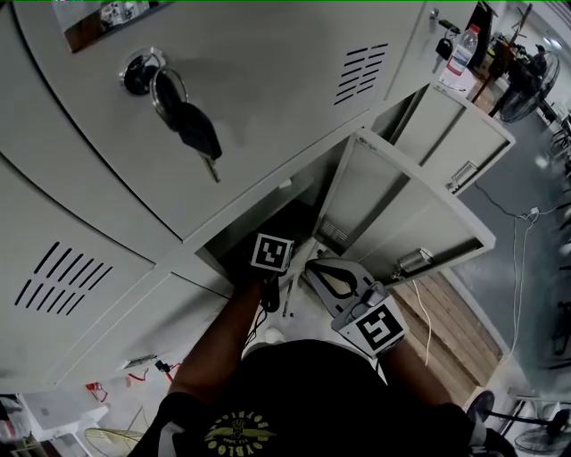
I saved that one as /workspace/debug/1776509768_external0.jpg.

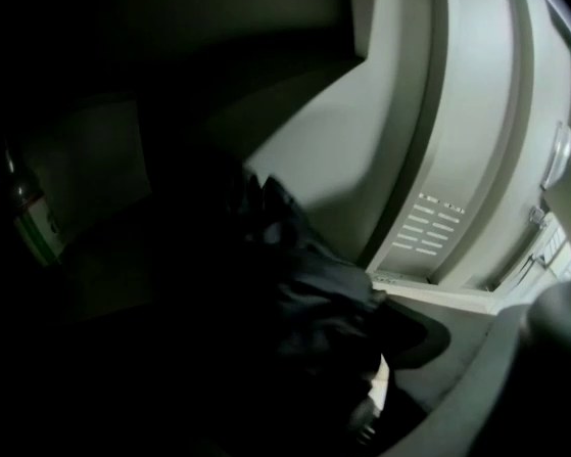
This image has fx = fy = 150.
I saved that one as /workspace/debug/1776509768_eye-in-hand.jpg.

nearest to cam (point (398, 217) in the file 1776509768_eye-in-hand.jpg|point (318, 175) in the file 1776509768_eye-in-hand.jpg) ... point (398, 217) in the file 1776509768_eye-in-hand.jpg
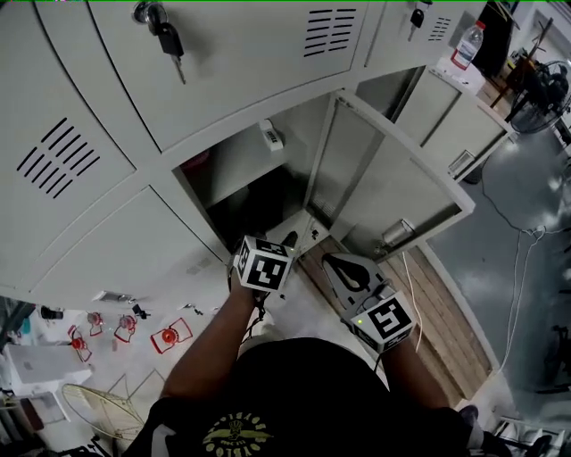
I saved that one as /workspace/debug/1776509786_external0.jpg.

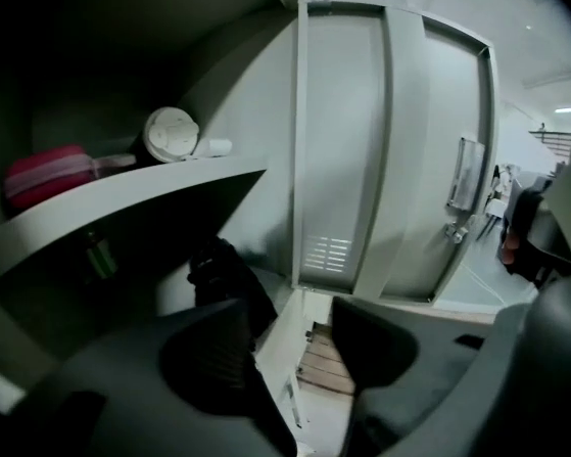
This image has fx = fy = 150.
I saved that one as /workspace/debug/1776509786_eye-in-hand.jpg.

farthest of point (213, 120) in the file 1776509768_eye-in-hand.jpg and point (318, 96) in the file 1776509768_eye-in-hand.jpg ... point (213, 120) in the file 1776509768_eye-in-hand.jpg
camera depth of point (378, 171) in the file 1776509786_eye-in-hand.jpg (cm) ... 15.4
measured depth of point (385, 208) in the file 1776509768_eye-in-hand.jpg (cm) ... 12.9
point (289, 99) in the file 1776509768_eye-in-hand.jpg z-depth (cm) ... 10.6
